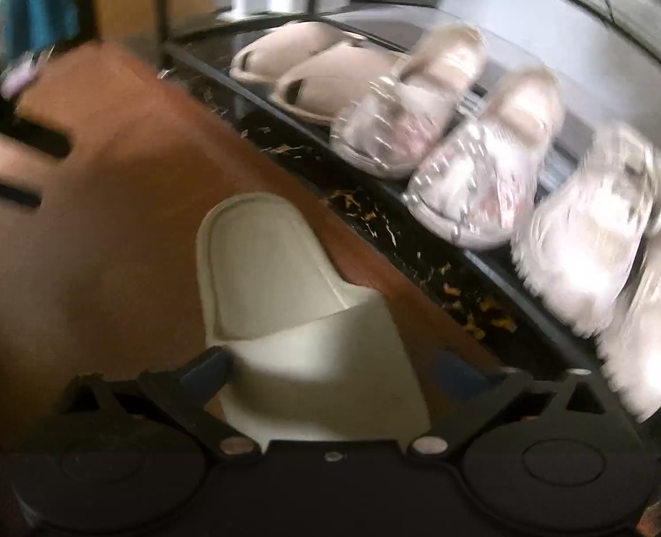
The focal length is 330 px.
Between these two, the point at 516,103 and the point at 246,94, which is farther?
the point at 246,94

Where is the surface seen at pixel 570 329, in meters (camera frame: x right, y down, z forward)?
(0.140, 0.035, 0.153)

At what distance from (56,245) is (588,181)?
1.286ft

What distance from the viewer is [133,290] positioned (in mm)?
198

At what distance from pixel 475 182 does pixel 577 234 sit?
0.066 meters

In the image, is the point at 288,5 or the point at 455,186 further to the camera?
the point at 288,5

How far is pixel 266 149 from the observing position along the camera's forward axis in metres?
0.296

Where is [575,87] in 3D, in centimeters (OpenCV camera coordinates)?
(91.8, -68.9, 83.8)

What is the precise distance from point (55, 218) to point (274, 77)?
24.3 centimetres

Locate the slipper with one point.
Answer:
(289, 293)

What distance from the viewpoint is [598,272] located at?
13.7cm

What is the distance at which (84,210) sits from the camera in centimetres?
23.0

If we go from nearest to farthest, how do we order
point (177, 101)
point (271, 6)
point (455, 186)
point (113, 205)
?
point (455, 186)
point (113, 205)
point (177, 101)
point (271, 6)

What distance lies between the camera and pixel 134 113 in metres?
0.318

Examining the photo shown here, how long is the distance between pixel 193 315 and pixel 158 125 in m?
0.243

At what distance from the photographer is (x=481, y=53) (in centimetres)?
22.5

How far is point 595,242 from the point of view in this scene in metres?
0.137

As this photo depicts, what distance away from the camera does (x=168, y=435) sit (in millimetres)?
54
